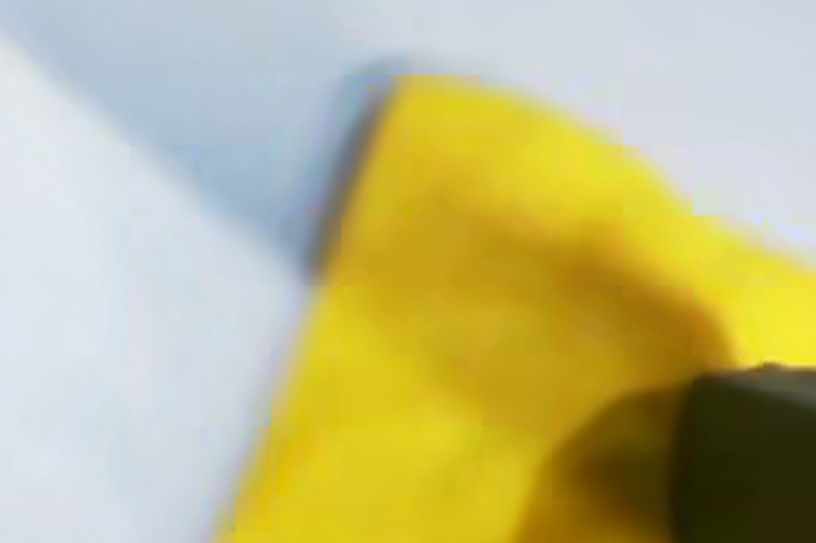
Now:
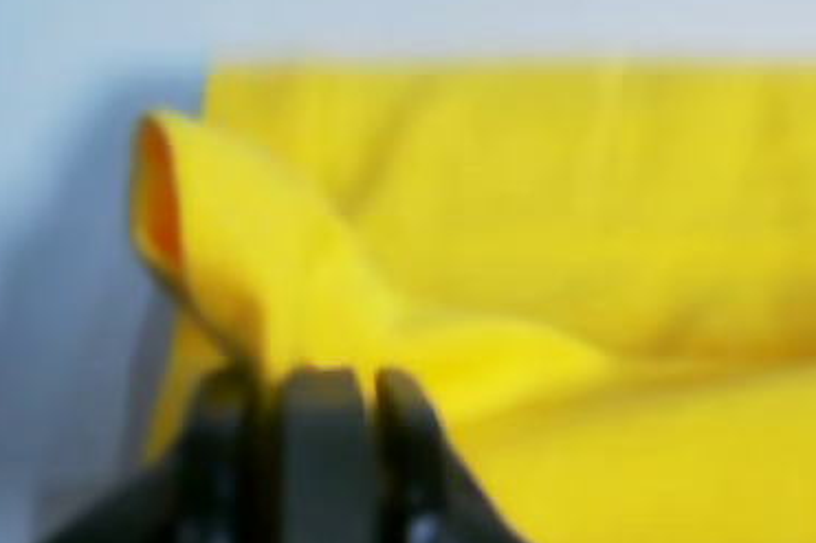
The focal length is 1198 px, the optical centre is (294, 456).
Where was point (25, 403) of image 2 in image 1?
out of view
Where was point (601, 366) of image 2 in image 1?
out of view
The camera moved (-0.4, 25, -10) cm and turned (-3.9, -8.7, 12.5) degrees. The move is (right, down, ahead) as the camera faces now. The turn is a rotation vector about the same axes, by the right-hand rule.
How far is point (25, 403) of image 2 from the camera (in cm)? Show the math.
Match in image 1: out of view, so can't triangulate
Estimated depth ≈ 22.7 cm
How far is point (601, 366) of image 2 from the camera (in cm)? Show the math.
Match in image 1: out of view, so can't triangulate
Estimated depth ≈ 18.3 cm
